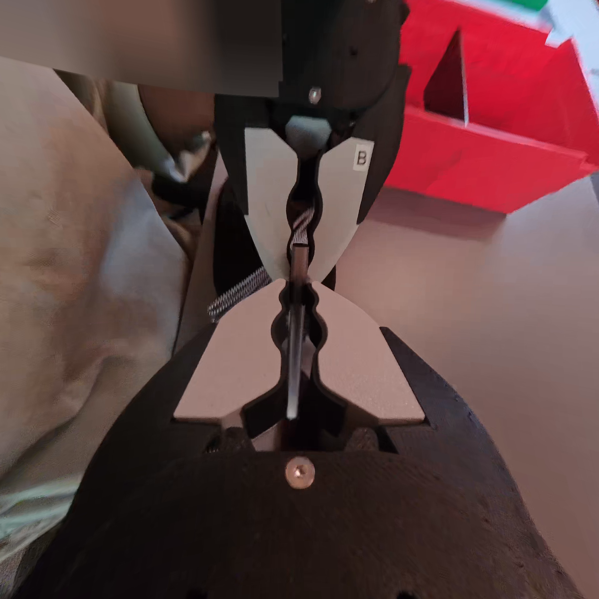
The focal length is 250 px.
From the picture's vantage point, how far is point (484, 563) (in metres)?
0.040

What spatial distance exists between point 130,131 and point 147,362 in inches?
9.42

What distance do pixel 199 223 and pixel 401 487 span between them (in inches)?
13.98

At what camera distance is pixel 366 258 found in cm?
29.5

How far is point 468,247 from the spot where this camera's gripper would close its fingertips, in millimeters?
287

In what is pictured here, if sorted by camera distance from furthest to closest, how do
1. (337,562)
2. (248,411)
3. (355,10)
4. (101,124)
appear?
(101,124), (355,10), (248,411), (337,562)

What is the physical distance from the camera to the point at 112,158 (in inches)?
8.41

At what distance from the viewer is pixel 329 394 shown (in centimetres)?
7.0

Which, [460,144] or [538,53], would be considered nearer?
[460,144]

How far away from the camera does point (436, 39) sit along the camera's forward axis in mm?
330

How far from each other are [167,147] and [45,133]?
0.145 meters

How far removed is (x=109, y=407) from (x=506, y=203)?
0.493 meters

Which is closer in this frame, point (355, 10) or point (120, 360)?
point (355, 10)

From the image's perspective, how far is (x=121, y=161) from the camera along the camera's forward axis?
22.6 cm

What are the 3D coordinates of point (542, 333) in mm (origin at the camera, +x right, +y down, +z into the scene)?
(291, 41, 300)

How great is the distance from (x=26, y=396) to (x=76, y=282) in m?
0.074

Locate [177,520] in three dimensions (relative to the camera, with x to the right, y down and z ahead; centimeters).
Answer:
(-2.1, 3.8, 4.3)

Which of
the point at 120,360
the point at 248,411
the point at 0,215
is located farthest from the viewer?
the point at 120,360

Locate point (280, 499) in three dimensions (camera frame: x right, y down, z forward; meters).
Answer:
(-0.003, 0.037, 0.046)

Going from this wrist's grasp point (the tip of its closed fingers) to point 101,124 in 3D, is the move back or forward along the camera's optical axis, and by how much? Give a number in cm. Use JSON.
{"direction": "forward", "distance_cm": 9.7}

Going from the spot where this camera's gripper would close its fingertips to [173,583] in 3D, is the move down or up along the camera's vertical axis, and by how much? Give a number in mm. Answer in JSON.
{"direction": "down", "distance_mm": 50}

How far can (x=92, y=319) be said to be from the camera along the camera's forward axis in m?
0.198

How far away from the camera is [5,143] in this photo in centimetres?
13.8

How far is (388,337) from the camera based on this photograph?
0.090 metres

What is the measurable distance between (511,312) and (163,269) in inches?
15.65

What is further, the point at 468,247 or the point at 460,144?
the point at 468,247

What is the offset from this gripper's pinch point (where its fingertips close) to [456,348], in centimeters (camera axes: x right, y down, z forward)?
(17.4, 6.3, 13.4)
